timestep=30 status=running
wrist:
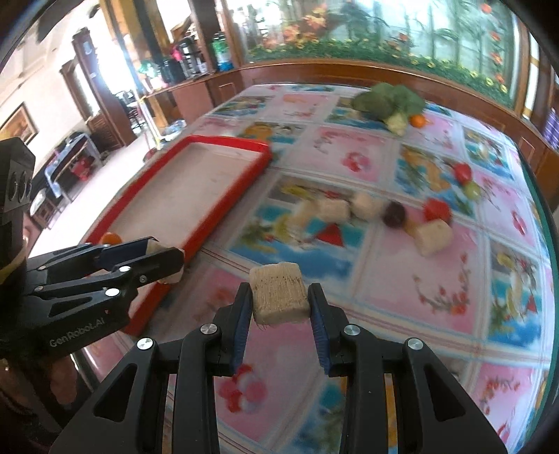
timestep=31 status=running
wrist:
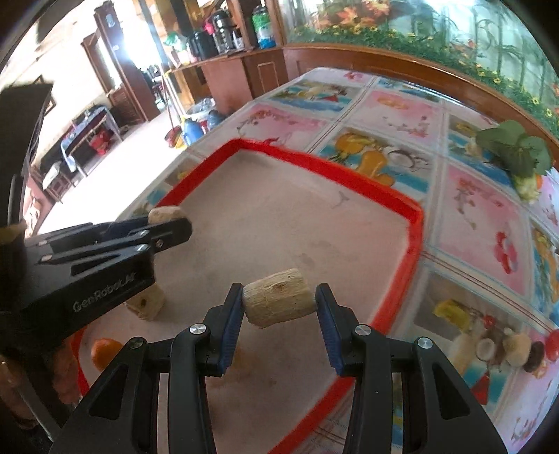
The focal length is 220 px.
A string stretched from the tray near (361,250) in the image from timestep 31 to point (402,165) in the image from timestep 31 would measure 11.9 cm.
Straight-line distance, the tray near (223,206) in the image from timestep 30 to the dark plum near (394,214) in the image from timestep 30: 18.0 cm.
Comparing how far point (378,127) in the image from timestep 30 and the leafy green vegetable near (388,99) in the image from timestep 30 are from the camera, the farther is point (378,127) in the image from timestep 30.
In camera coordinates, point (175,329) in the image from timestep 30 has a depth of 17.7 cm.
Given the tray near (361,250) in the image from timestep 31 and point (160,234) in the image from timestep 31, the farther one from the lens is the tray near (361,250) in the image from timestep 31.
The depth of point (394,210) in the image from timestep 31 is 14.8 cm.
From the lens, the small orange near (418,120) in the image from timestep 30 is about 29.7 cm away.
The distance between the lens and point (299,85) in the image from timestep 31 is 33.2 cm.
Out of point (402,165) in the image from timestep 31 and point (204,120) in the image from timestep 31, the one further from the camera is point (204,120) in the image from timestep 31.
